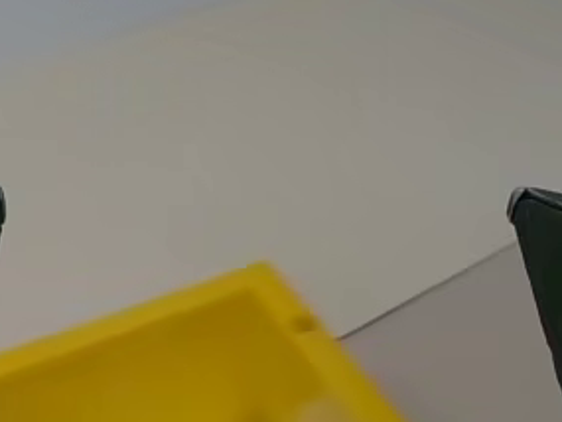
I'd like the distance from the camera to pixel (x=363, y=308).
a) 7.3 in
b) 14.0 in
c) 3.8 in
b

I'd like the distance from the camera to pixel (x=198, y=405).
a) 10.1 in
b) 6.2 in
a

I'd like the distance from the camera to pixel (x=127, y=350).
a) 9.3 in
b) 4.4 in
a

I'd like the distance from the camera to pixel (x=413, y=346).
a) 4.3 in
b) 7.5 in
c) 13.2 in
c

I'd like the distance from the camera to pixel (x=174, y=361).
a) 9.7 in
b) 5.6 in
a

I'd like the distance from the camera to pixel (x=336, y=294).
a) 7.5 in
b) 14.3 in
b

